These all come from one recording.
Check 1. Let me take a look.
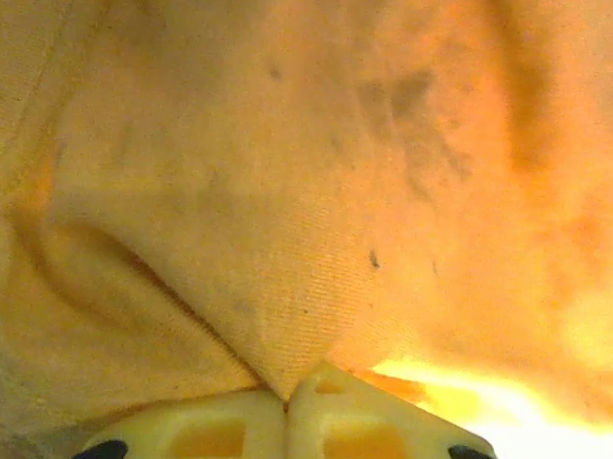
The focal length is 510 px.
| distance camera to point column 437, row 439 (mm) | 66 |
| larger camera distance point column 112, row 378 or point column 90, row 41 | point column 90, row 41 |
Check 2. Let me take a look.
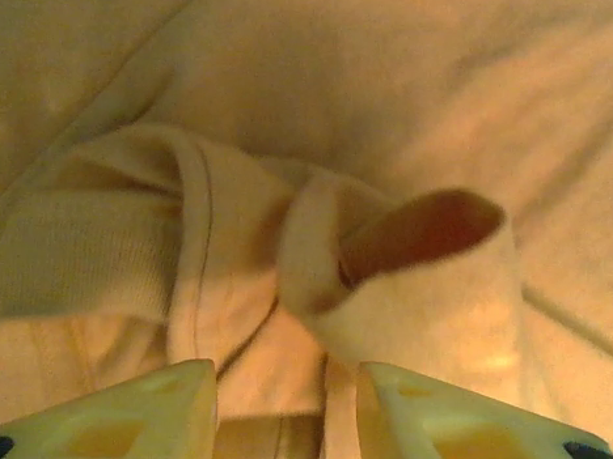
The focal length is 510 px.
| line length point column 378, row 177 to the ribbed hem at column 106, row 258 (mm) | 81 |
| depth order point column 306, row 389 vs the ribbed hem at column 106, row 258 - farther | point column 306, row 389 |
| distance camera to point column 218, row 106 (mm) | 129 |
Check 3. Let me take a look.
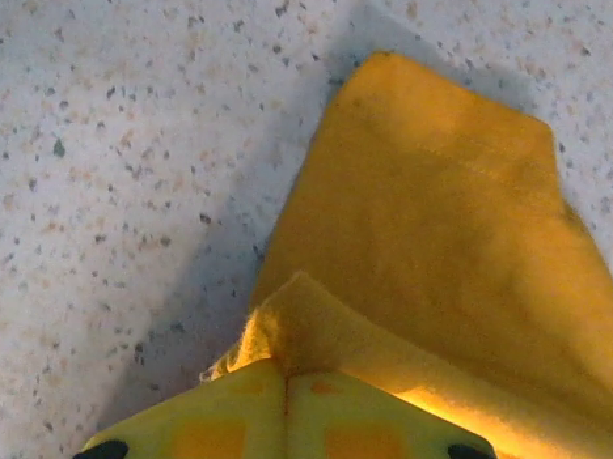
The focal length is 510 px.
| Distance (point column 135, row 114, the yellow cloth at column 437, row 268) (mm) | 103 |
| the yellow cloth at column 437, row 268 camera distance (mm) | 166 |
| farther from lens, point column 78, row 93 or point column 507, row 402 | point column 507, row 402 |
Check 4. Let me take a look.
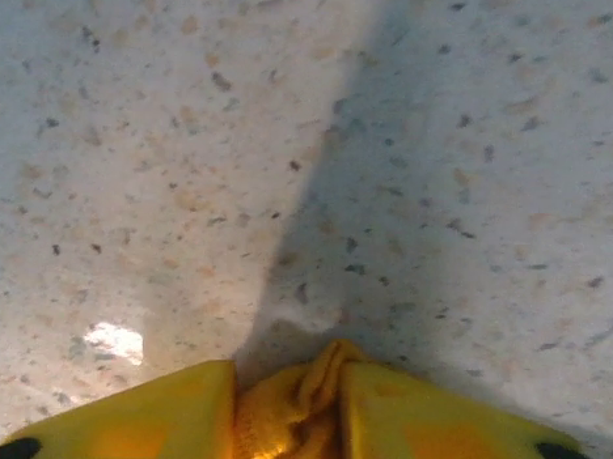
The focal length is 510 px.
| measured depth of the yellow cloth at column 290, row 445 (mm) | 87 |
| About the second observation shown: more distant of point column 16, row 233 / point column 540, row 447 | point column 16, row 233 |
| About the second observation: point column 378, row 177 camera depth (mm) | 151 |
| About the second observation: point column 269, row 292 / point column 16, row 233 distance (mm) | 57 |
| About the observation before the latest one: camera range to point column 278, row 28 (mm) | 146 |
